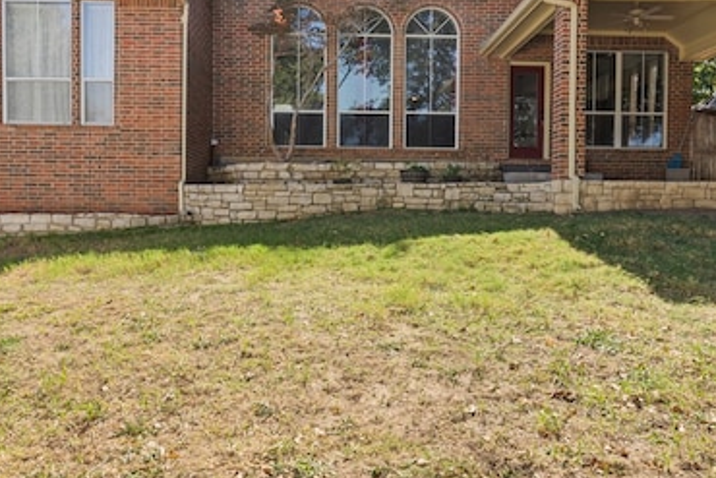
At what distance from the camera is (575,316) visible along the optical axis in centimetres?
487

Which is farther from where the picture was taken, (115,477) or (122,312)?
(122,312)

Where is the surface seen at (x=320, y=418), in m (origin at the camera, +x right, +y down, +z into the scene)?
(-0.20, 0.96, 3.49)

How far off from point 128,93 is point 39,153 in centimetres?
160

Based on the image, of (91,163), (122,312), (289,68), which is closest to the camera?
(122,312)

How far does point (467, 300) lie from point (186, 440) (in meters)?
2.60

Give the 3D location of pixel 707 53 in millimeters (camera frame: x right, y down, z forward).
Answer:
(6802, -3630, 12787)

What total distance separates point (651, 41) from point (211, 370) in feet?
39.7

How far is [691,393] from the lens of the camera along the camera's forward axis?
3.63 metres

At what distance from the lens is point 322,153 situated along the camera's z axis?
40.4 feet

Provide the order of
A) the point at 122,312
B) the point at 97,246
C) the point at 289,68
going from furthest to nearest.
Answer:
the point at 289,68 → the point at 97,246 → the point at 122,312

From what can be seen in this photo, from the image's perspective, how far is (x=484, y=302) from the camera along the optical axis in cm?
512

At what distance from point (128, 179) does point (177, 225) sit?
102 centimetres

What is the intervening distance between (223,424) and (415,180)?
302 inches

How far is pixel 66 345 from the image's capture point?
4.48m

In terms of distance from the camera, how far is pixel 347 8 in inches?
441

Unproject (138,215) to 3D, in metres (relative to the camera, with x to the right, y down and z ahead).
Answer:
(-3.25, -0.35, 9.55)

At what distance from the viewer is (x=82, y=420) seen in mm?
3512

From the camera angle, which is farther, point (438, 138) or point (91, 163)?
point (438, 138)

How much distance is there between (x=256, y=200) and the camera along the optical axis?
988cm

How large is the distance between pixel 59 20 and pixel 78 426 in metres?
7.90

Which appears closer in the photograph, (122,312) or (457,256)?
(122,312)

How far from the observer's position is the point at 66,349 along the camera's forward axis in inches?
174
